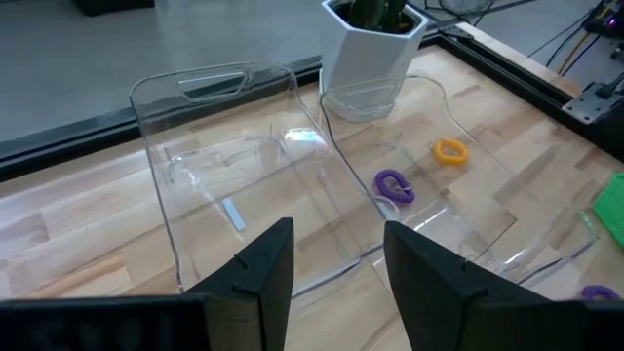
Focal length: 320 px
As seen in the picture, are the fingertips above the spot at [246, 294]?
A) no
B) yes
B) yes
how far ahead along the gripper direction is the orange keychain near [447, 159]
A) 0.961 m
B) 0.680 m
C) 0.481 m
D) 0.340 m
D) 0.340 m
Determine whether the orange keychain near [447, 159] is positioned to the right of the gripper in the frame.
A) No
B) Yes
B) Yes
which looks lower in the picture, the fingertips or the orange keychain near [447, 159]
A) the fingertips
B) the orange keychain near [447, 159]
A) the fingertips
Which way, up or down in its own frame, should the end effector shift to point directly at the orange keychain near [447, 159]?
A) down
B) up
A) down
